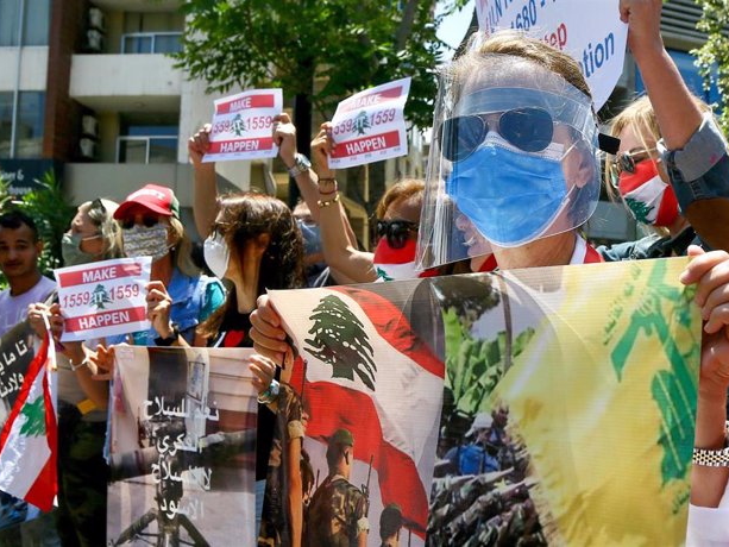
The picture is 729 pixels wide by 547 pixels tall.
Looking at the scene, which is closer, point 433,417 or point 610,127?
point 433,417

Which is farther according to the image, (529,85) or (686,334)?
(529,85)

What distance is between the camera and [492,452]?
4.62 feet

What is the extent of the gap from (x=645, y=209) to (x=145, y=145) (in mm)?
19460

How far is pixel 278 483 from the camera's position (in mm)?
1909

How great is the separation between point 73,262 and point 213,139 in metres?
0.91

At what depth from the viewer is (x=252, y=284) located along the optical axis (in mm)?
3153

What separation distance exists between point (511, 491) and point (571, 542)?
0.39 ft

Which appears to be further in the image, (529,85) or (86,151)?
(86,151)

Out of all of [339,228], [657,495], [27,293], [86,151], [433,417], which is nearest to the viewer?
[657,495]

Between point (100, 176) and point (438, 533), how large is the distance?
18731 millimetres

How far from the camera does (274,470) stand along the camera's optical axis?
1.93 metres

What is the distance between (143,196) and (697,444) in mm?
2803

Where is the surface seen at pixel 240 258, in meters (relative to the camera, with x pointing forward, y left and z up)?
(3.19, 0.46, 0.06)

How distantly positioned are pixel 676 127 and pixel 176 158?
19.1 m

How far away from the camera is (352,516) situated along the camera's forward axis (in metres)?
1.66

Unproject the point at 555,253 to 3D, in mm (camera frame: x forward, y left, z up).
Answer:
(1589, -353, 36)

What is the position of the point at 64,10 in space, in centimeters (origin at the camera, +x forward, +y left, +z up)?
(1942, 682, 600)

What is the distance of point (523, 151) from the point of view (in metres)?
1.54

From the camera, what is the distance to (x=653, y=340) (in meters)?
1.29

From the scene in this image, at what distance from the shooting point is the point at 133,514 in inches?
114

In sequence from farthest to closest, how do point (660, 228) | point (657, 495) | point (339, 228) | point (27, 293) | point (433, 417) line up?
1. point (27, 293)
2. point (339, 228)
3. point (660, 228)
4. point (433, 417)
5. point (657, 495)

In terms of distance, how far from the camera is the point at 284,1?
913 centimetres
